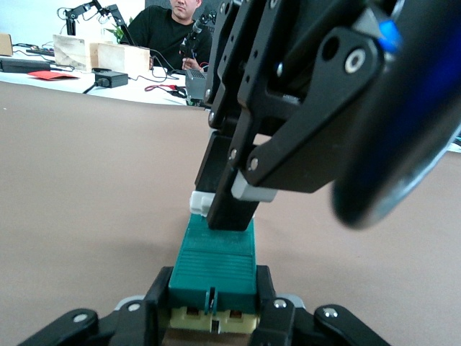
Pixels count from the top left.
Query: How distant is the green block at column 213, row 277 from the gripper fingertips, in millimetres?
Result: Approximately 35 millimetres.
